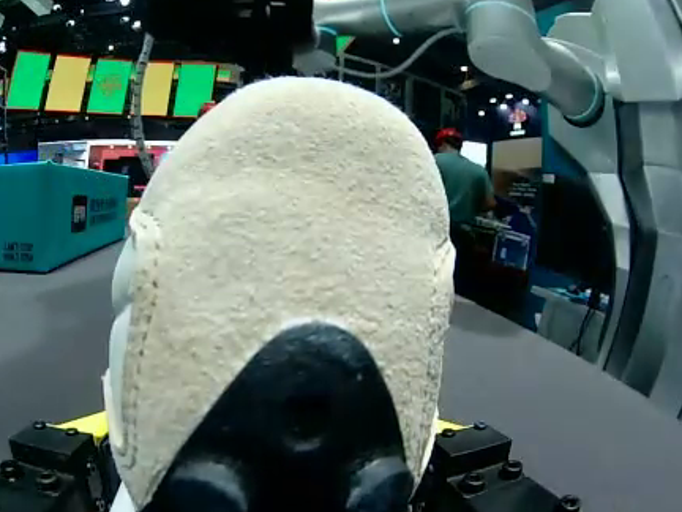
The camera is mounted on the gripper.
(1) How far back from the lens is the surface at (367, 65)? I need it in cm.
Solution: Seen from the camera, the surface at (367, 65) lies at a depth of 232.7 cm.
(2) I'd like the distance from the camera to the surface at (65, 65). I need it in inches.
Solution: Seen from the camera, the surface at (65, 65) lies at a depth of 128.9 in.
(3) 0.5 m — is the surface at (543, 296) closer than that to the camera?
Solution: no
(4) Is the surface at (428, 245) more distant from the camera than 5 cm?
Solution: yes
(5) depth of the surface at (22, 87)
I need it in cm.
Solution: From the lens, the surface at (22, 87) is about 281.6 cm away.
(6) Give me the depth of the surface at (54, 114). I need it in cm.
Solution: The surface at (54, 114) lies at roughly 342.6 cm from the camera.
